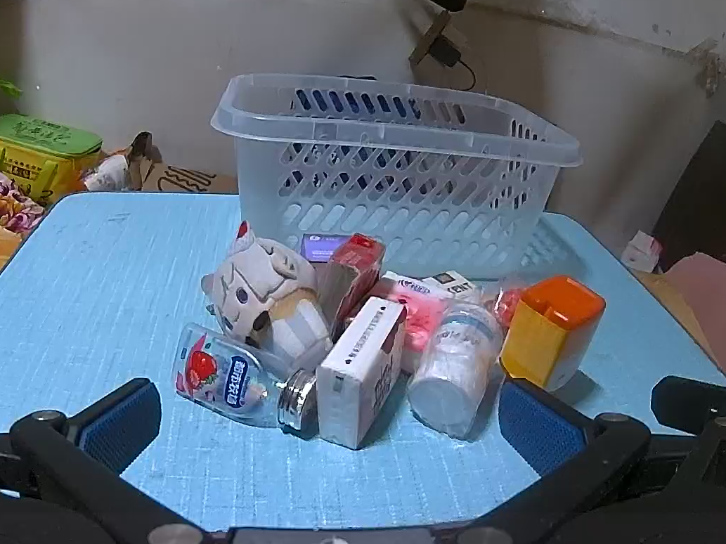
If you cropped rows off the bottom of the photo one at a time, which of the plush toy or the small bottle at pixel <234, 384> would disappear first? the small bottle
If paint floods the photo upward from the bottom, does the plush toy stay clear of it longer than the small bottle at pixel <234, 384>? yes
Dragging the small bottle at pixel <234, 384> to the right in the image: toward the centre or away from the centre? toward the centre
